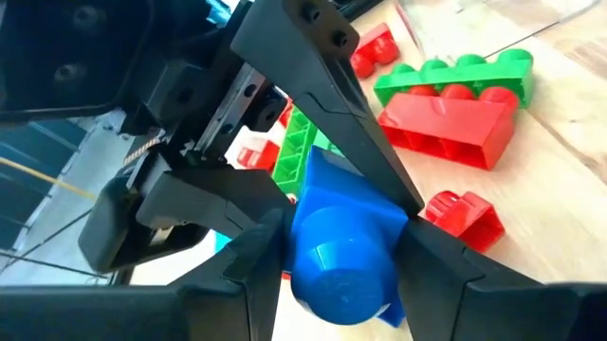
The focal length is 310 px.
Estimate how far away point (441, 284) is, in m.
0.07
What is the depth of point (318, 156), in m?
0.11
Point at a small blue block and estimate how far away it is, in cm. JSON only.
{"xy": [348, 222], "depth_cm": 8.0}
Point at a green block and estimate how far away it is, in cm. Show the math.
Location: (477, 74)
Edge pixels: (378, 78), (532, 78)
Size in the image = 532 − 378 = 154 px
Physical size ≈ 12.7 cm
Distance = focal length × physical size ÷ size in the image = 310 × 12.7 ÷ 154 = 25.6 cm
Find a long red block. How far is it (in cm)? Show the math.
Location: (453, 127)
Edge pixels: (389, 102), (512, 133)
Size in the image = √((512 − 389)² + (133 − 102)²) = 127 px
Physical size ≈ 9.8 cm
Distance = focal length × physical size ÷ size in the image = 310 × 9.8 ÷ 127 = 23.9 cm
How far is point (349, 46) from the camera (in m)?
0.12
